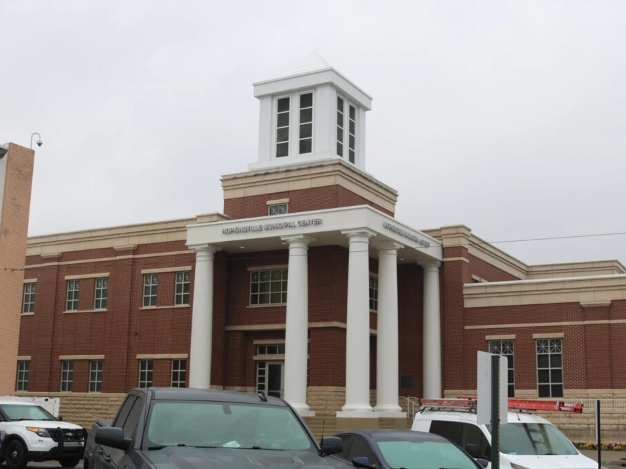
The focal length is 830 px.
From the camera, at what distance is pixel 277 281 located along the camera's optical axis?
3572cm

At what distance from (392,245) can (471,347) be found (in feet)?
21.6

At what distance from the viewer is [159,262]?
37893 millimetres

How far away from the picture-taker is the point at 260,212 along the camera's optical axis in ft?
119

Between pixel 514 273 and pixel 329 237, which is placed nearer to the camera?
pixel 329 237

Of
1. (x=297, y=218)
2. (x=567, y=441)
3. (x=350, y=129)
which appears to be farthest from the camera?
(x=350, y=129)

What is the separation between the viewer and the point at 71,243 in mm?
41156

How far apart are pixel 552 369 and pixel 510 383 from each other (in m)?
1.83

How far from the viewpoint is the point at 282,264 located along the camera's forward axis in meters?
35.5

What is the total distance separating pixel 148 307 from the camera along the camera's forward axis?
37838 mm

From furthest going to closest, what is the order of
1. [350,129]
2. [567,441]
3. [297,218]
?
[350,129], [297,218], [567,441]

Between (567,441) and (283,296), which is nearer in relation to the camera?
(567,441)

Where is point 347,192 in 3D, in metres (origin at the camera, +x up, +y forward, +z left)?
(1.79, 35.48, -1.47)

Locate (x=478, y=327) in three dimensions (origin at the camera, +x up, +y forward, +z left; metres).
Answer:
(-4.07, 36.02, -7.20)

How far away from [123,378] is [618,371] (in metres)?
21.4

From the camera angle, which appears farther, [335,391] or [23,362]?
[23,362]

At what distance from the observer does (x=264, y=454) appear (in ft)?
25.1

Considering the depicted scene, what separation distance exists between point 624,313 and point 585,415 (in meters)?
4.49

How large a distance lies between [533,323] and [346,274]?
8.12m

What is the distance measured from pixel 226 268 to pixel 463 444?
2357cm

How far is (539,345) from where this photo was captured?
34640mm

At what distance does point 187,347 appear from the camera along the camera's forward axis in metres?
36.3

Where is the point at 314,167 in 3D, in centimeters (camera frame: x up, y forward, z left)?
(284, 3538, -6)
